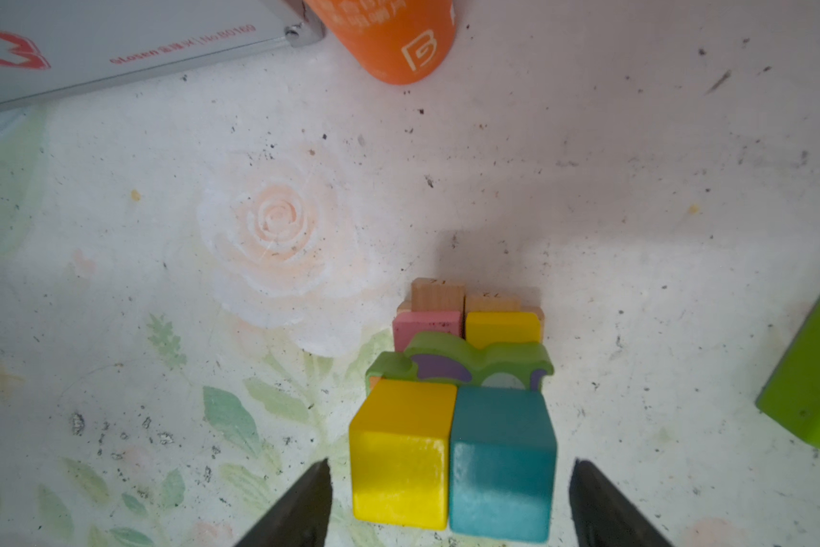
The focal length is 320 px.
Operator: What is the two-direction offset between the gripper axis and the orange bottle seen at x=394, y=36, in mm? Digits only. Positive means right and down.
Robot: (-18, -113)
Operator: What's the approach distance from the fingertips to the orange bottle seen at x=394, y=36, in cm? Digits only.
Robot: 7.8
